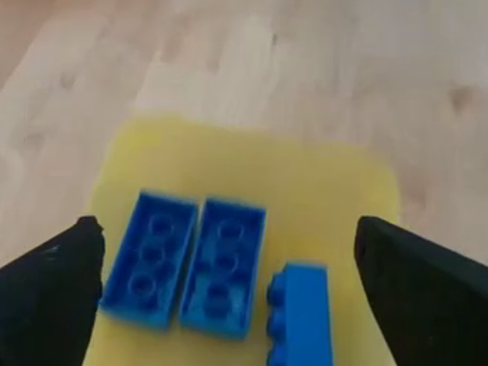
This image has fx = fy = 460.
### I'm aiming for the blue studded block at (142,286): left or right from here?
left

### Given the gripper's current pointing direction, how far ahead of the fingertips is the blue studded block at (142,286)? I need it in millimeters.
85

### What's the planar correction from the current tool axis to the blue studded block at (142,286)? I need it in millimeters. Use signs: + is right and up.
[-32, -71]

